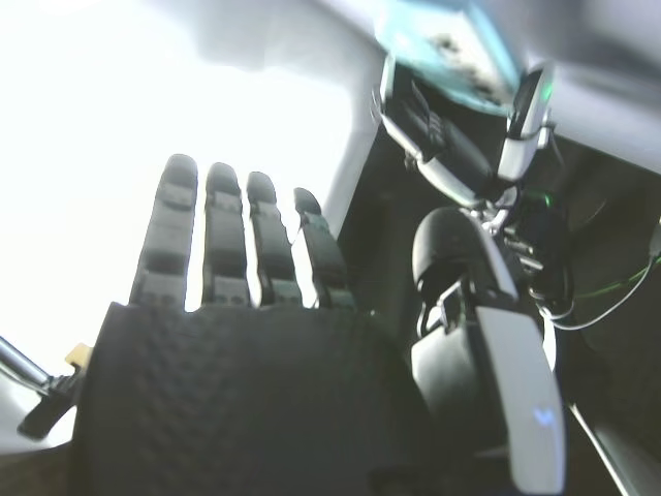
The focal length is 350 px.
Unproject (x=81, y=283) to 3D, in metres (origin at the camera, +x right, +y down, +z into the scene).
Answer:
(-0.351, 0.015, 0.456)

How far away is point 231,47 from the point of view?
46.1 centimetres

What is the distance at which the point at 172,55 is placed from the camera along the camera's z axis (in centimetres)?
42.6

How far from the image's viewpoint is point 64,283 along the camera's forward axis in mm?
444

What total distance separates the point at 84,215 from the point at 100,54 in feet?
0.630

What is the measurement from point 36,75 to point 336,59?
1.321 ft

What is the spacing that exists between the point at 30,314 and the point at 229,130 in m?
0.361

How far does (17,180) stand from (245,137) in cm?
28.3

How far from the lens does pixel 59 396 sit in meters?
0.342

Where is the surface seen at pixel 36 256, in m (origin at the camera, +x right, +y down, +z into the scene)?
(-0.379, -0.020, 0.416)

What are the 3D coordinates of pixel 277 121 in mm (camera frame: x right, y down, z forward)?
(-101, -238, 540)

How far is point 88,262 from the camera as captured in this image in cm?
45.3

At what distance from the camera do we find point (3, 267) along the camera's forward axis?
15.68 inches

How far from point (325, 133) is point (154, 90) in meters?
0.272

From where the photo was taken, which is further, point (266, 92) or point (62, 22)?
point (266, 92)

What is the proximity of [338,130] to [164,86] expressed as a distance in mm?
286

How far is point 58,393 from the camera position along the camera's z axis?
0.341 meters

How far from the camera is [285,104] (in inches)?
21.16

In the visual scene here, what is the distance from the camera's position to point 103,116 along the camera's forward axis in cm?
40.7

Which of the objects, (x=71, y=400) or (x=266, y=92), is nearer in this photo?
(x=71, y=400)
